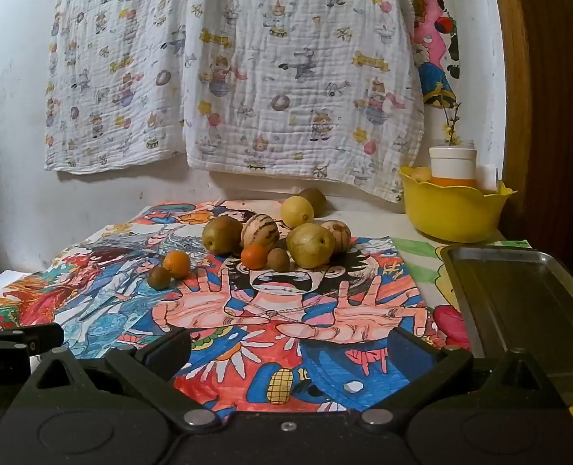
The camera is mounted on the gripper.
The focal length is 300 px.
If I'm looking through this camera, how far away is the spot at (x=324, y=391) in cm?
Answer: 17.7
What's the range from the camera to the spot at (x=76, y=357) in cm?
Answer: 19.4
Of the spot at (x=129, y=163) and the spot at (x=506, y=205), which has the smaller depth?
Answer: spot at (x=506, y=205)
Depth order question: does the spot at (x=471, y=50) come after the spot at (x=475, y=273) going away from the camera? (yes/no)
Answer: Yes.
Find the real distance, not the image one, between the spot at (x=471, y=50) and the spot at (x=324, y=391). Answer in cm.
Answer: 66.7
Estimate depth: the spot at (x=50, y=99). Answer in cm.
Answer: 61.1
